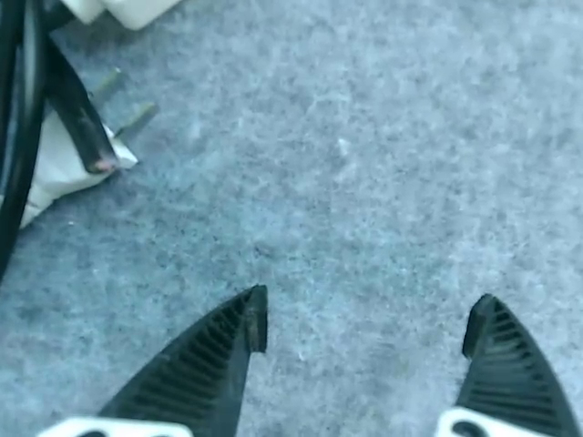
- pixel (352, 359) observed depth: 13 cm
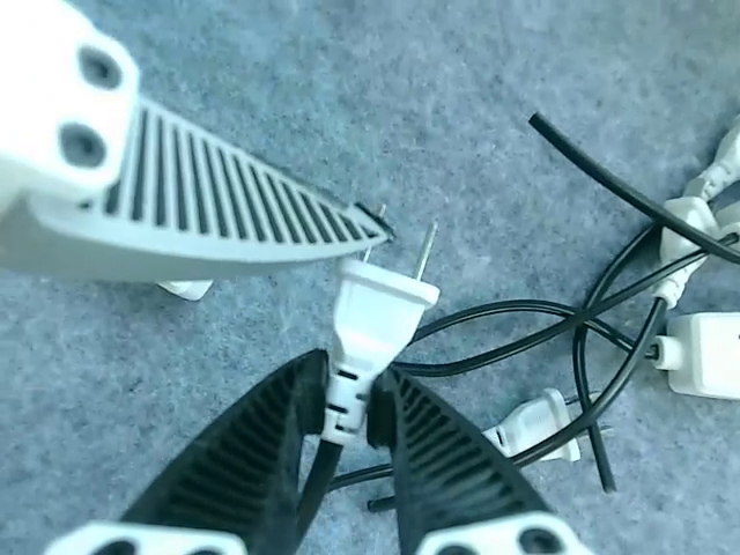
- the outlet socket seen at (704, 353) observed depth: 18 cm
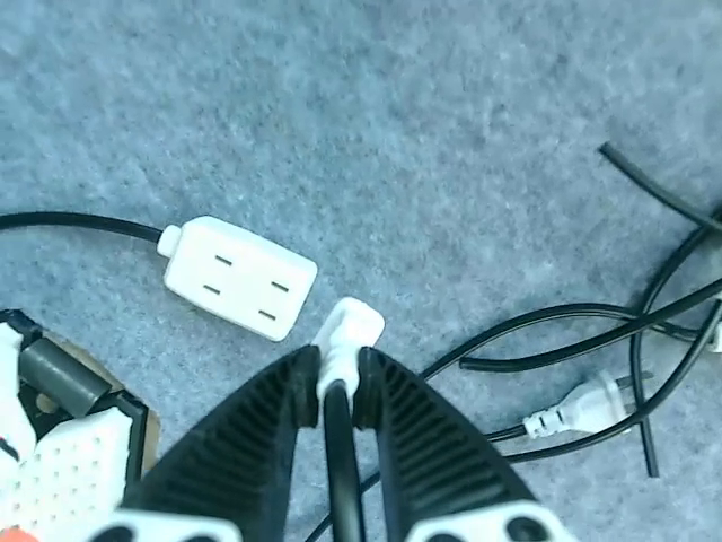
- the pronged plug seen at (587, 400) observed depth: 20 cm
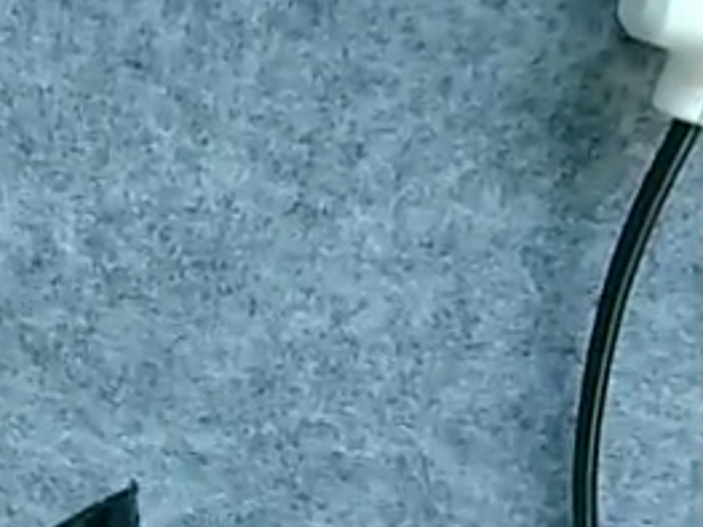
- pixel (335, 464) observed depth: 18 cm
